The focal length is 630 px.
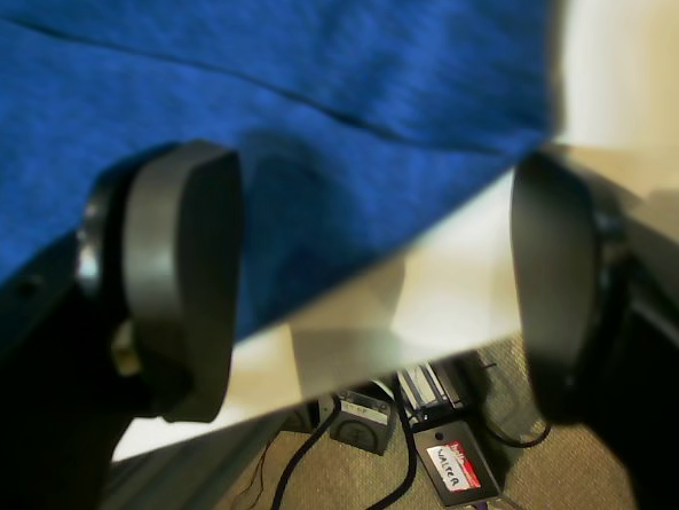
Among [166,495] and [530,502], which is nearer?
[166,495]

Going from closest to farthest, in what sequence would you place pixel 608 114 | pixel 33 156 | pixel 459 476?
pixel 608 114
pixel 33 156
pixel 459 476

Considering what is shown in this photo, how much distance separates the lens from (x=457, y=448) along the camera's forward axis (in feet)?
2.91

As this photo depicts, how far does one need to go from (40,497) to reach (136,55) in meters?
0.09

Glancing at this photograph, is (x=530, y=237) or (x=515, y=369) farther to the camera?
(x=515, y=369)

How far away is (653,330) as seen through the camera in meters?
0.07

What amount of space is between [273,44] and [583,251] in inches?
2.88

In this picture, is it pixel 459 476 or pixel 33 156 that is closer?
pixel 33 156

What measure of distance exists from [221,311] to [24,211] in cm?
7.9

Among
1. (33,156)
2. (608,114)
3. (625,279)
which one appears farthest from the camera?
(33,156)

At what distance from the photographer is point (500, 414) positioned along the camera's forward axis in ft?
3.08

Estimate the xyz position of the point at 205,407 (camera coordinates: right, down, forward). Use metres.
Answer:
(-0.020, 0.023, 0.095)

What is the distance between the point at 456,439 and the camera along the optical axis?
2.900 ft

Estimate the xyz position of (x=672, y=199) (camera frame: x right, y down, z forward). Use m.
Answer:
(0.059, -0.010, 0.107)

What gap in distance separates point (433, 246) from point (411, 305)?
1.4 cm

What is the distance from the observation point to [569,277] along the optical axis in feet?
0.29

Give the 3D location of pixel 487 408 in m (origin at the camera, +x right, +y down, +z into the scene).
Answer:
(0.225, 0.232, 0.943)

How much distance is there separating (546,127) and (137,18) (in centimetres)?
8.6

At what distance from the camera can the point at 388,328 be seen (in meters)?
0.13

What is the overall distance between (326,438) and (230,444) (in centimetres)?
58.4

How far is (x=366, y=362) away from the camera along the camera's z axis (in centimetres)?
13.8

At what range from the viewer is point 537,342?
0.10m

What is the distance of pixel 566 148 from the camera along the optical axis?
11.1 cm
